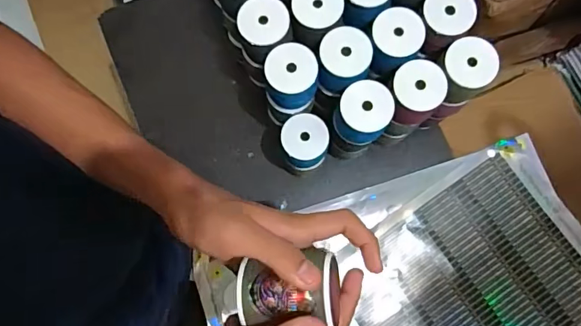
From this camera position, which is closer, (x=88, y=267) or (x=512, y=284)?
(x=88, y=267)

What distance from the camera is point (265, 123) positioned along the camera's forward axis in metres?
0.671

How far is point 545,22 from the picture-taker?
1.297 meters

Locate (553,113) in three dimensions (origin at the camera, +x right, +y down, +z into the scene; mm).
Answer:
(520, -98, 914)

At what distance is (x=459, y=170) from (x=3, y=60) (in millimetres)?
549

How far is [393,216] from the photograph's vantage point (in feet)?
2.090

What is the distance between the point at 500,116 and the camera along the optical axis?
37.47 inches

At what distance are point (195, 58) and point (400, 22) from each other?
0.319m

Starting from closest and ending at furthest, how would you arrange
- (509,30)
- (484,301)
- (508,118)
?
(484,301), (508,118), (509,30)

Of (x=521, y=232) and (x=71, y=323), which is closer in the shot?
(x=71, y=323)

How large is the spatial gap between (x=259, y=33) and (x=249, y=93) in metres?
0.189

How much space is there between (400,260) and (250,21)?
1.212 ft

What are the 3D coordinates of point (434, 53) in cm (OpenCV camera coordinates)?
(16.0, -12.2, 51.4)

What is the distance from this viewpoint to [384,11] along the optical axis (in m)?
0.487

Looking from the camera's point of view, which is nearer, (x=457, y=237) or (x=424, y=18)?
(x=424, y=18)

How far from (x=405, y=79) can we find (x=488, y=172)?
24.8 cm

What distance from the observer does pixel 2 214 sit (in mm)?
310

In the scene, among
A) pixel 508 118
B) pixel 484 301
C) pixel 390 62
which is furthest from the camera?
pixel 508 118

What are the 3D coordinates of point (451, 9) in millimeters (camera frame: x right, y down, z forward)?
(170, -161, 486)

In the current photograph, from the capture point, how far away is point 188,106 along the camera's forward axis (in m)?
0.665

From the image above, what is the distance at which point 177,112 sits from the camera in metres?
0.661

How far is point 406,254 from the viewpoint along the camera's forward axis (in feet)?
2.070

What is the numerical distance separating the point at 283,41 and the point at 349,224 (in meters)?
0.234
